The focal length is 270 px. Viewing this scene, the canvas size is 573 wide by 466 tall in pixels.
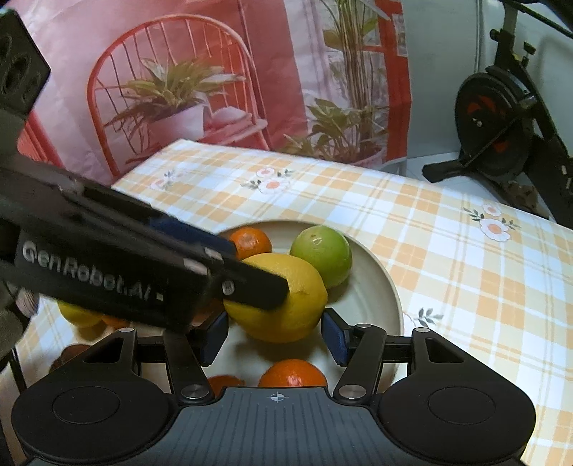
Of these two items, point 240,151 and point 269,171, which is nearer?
point 269,171

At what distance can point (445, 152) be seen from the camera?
117.5cm

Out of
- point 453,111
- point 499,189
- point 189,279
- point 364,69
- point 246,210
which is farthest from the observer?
point 453,111

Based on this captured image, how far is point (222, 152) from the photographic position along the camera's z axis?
17.53 inches

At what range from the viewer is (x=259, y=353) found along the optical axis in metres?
0.177

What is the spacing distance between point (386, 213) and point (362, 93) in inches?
23.53

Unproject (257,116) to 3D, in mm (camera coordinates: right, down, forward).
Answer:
(-43, -347, 630)

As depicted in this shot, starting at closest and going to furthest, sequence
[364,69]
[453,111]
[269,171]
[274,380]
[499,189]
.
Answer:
[274,380] → [269,171] → [364,69] → [499,189] → [453,111]

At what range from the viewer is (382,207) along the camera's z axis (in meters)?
0.263

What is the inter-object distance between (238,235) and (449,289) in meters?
0.181

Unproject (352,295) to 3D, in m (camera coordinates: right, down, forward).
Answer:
(0.057, 0.033, 0.189)

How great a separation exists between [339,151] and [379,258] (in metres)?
0.638

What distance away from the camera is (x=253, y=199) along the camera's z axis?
318 millimetres

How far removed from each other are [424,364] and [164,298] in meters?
0.073

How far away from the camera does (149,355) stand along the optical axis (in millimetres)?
83

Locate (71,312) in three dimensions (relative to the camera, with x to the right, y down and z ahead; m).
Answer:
(-0.192, 0.059, 0.194)

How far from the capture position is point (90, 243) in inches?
1.92

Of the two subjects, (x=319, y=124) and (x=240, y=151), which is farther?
(x=319, y=124)

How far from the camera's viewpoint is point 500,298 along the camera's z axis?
0.518 ft

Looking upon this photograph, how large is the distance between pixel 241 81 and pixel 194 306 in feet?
2.128

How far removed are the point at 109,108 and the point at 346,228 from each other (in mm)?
597

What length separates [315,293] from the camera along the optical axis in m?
0.132

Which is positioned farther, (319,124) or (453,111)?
(453,111)
